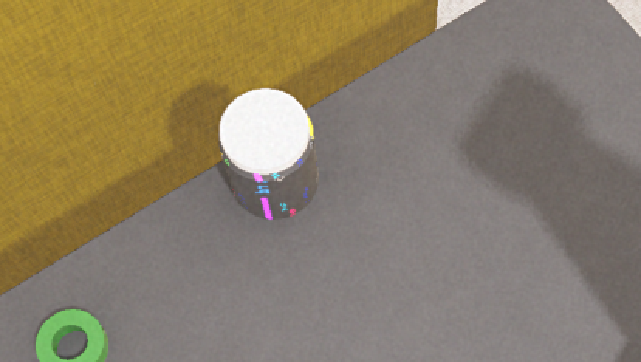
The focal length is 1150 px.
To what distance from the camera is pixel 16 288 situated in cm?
105.0

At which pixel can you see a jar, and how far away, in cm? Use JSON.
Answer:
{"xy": [270, 153], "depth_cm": 96.6}

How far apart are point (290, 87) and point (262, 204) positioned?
0.520 m

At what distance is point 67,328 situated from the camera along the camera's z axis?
1021mm

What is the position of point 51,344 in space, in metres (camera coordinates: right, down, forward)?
(-0.234, 0.142, 1.008)

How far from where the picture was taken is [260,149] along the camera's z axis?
96.8cm

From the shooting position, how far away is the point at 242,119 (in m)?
0.981

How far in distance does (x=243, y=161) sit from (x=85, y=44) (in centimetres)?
31.5

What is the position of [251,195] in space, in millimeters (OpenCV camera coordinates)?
(-61, 13, 1015)

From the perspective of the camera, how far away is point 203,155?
60.54 inches

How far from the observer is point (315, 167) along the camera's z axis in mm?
1030

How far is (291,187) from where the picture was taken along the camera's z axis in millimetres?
1006

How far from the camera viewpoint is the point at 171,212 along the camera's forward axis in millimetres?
1072
